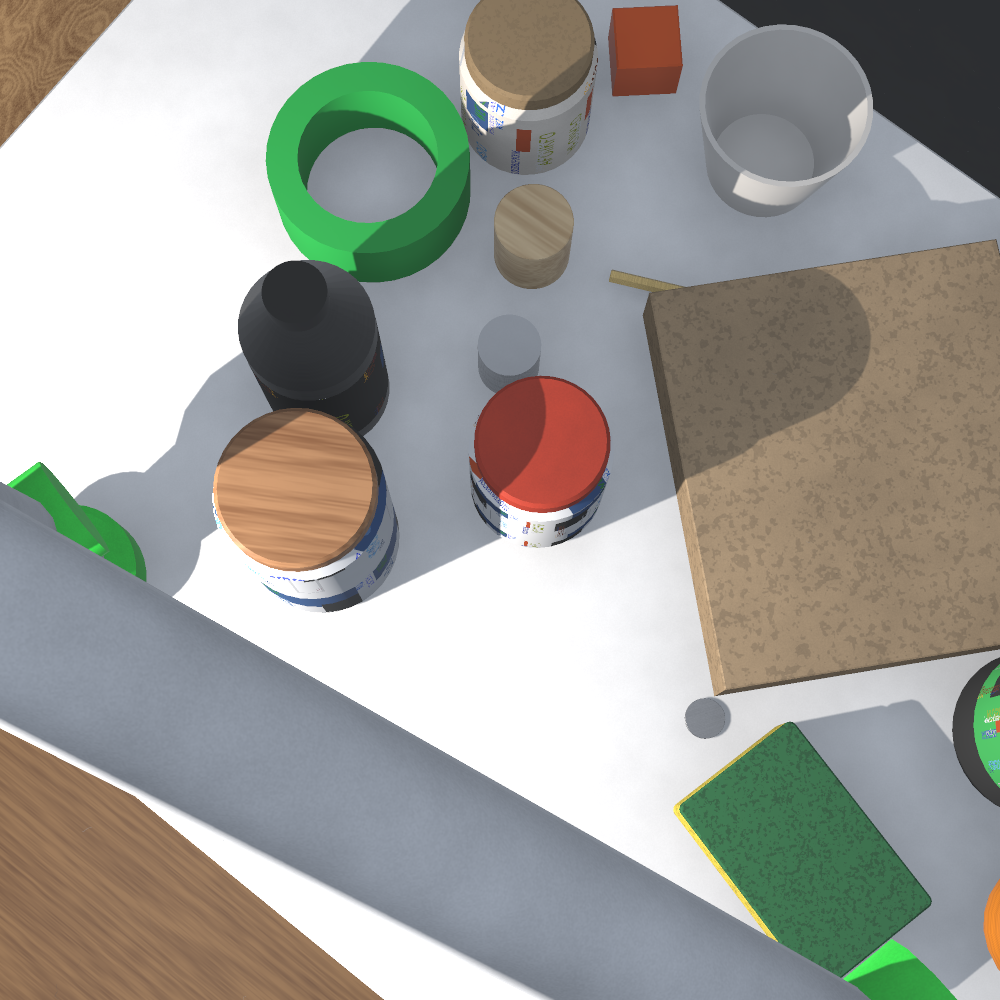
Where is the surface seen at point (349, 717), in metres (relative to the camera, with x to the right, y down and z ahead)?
(-0.034, 0.049, 0.372)

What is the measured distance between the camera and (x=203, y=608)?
0.888m

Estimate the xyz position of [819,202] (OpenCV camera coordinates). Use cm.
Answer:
(18.2, -16.9, 93.6)

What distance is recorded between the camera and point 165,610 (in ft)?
1.156

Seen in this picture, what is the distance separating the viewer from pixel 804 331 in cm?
87.8

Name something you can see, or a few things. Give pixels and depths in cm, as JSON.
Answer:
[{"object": "coin", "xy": [704, 718], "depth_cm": 87.6}]

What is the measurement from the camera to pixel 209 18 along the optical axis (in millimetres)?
956

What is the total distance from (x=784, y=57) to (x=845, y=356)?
167mm

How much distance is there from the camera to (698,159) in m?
0.941

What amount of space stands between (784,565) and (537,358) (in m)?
0.169

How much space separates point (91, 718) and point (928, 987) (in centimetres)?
24.3

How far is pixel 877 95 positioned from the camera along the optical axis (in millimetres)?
1602

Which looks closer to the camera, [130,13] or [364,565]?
[364,565]

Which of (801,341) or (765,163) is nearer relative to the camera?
(801,341)

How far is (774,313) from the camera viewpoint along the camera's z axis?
88.0cm

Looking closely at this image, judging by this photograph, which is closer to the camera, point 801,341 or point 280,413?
point 280,413

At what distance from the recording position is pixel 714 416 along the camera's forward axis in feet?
2.850

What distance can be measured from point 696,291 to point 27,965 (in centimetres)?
110.3
